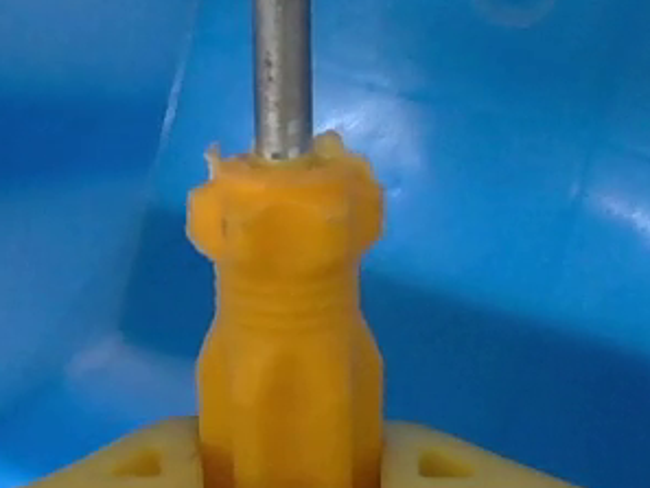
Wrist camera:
**Estimate how far from the lens the screwdriver at (285,311) is. Measure in mm. Number only.**
71

**Tell me the distance from the camera to the blue bin at (602,49). Measure in mm. Number only.**
162

**How far away does the spot at (502,451) sit from the point where this was shot? Measure in mm. Number only.**
178

**Tell me the distance from the viewpoint to the spot at (421,121). Measure in mm. Number only.**
171

**From where this photo was taken, how far away is the spot at (149,357)? Measure in mm. Number only.**
188

